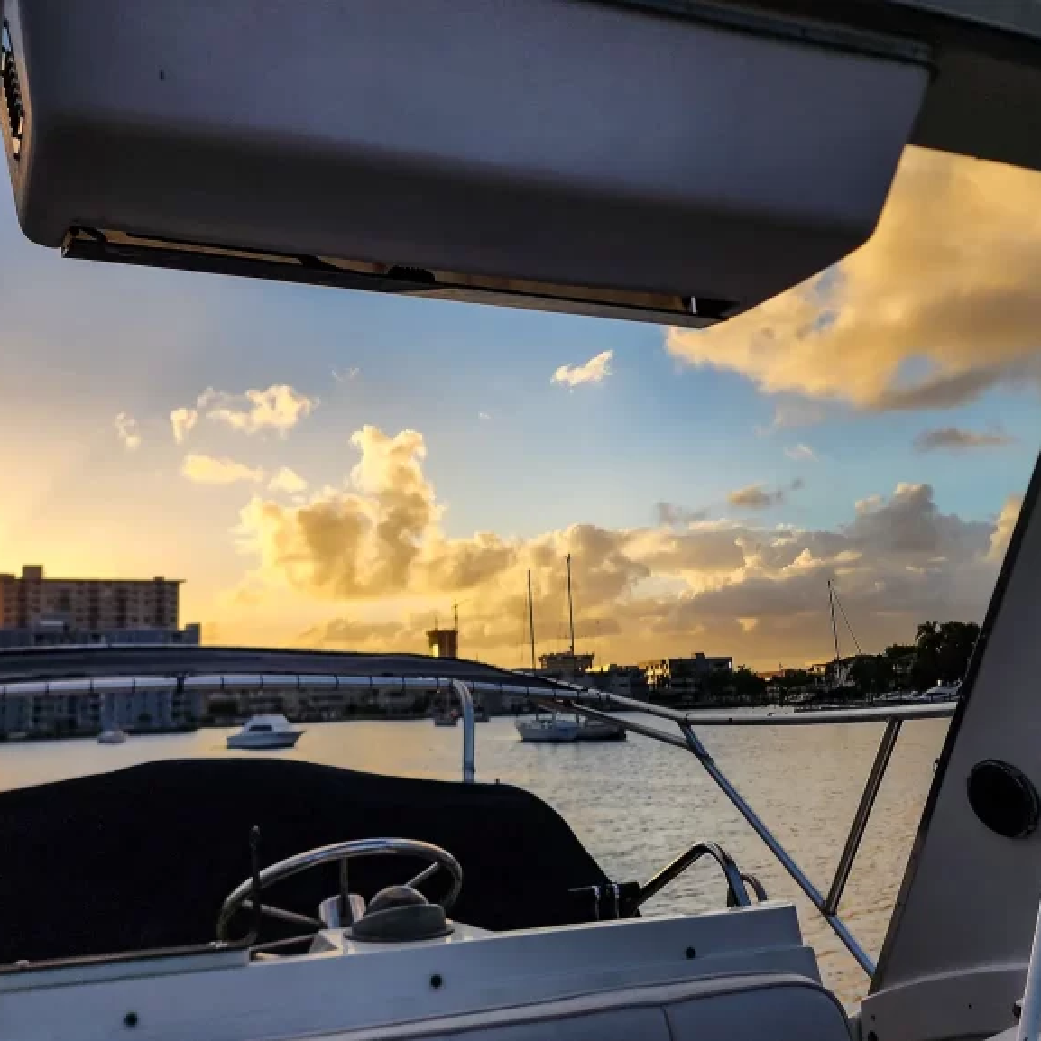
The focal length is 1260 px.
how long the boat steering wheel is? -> roughly 0.39 meters
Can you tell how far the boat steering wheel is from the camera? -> roughly 2.20 meters
